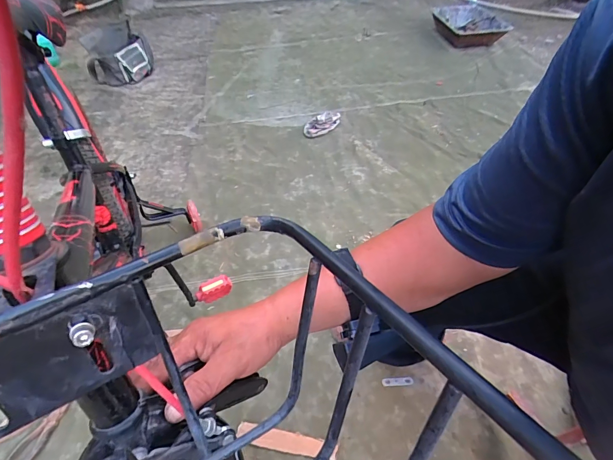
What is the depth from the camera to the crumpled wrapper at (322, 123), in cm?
145.2
